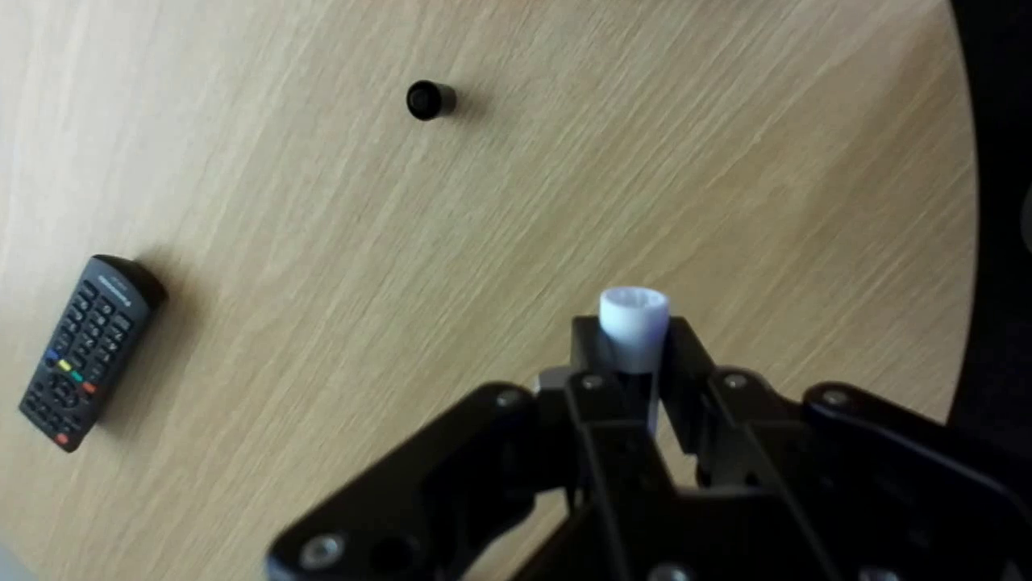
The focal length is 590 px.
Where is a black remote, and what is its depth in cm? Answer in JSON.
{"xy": [92, 348], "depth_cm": 38.0}
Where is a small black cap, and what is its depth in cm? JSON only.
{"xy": [430, 99], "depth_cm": 27.2}
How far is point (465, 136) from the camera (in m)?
0.301
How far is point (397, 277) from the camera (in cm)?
33.7
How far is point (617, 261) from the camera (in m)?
0.300
